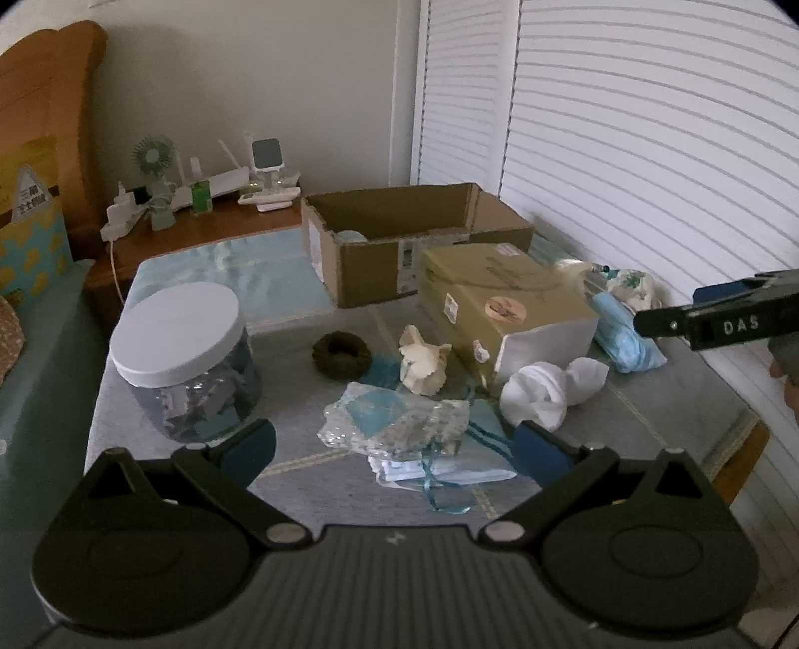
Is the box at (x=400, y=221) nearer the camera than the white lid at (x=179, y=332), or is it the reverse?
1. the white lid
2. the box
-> 1
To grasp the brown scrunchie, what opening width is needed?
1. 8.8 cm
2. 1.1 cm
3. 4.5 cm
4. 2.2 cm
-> 3
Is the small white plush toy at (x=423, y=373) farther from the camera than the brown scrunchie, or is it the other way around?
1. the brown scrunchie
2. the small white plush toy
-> 1
